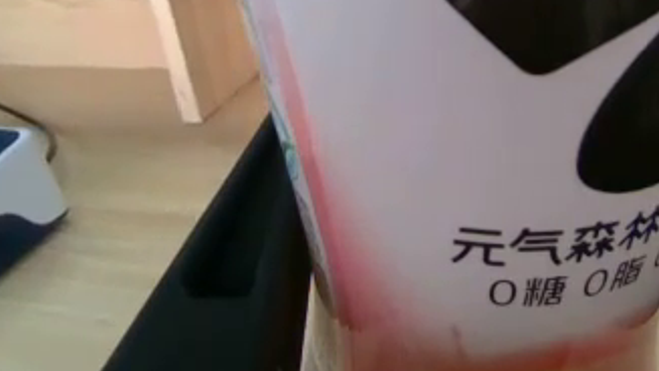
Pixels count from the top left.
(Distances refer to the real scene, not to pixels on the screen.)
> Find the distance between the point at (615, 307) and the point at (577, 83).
3.7 centimetres.
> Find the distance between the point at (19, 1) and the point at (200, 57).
27.3 centimetres.
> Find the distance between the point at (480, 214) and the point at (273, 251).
3.2 centimetres.
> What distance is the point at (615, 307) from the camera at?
8.0 centimetres.
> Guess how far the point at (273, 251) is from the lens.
9.0 centimetres.
